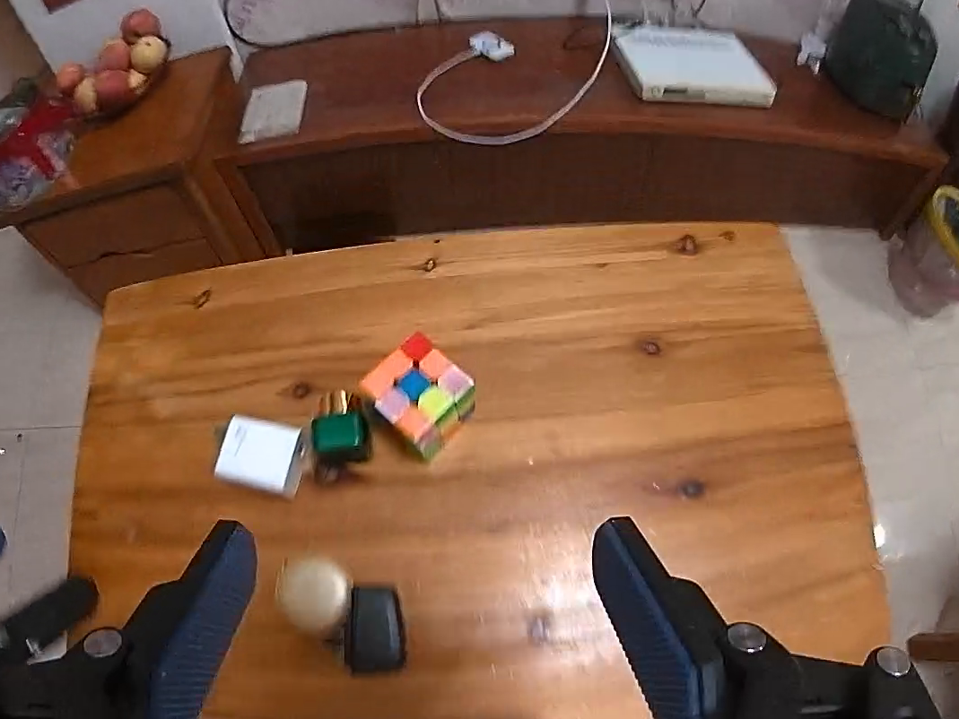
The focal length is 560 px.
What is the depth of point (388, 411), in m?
0.341
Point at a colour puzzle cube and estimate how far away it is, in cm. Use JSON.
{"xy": [415, 388], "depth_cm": 34.4}
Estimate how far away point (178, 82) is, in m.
0.915
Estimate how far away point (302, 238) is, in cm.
123.8
